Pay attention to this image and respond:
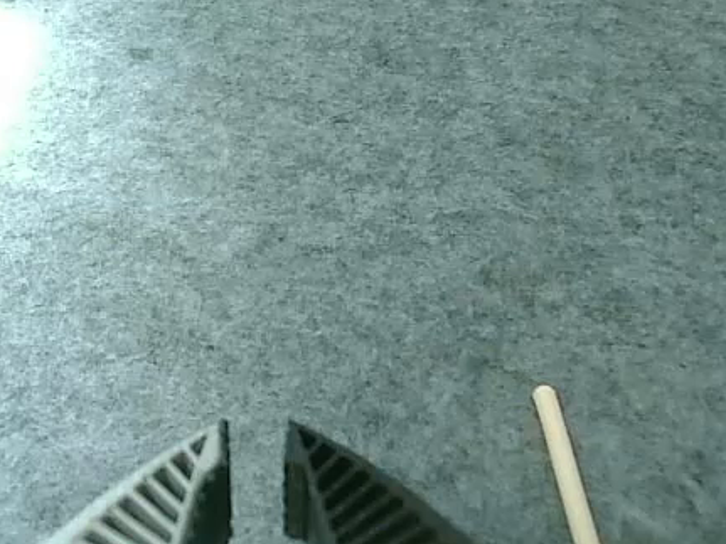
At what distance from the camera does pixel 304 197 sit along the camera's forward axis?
0.832ft

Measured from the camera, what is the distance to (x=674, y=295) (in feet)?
0.76

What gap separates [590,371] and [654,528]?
0.04 meters

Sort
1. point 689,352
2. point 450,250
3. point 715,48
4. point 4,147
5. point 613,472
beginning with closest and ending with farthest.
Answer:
point 613,472 < point 689,352 < point 450,250 < point 4,147 < point 715,48

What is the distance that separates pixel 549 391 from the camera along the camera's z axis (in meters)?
0.21

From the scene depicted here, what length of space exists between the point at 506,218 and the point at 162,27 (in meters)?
0.16

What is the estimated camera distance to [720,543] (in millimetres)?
187

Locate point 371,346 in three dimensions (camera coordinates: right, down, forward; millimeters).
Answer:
(2, 21, 218)

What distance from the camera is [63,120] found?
27.4 cm

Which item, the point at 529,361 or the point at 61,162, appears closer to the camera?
the point at 529,361

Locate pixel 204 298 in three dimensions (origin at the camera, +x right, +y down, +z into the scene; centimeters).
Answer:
(-4.8, 0.8, 22.7)

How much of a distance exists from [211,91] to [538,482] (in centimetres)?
18.2

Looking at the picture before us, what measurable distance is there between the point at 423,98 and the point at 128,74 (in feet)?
0.37

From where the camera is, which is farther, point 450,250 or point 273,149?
point 273,149

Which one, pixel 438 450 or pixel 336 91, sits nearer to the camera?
pixel 438 450

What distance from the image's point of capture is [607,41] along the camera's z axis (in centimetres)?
30.6

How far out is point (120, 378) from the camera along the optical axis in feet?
0.69

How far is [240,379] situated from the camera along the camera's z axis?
21.0cm

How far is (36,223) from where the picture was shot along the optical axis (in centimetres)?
24.3

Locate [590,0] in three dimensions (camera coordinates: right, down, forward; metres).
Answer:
(0.090, -0.108, 0.322)

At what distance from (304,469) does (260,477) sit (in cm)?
7.7

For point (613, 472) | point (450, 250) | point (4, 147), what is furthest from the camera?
point (4, 147)

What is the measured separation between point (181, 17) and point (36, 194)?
106 mm
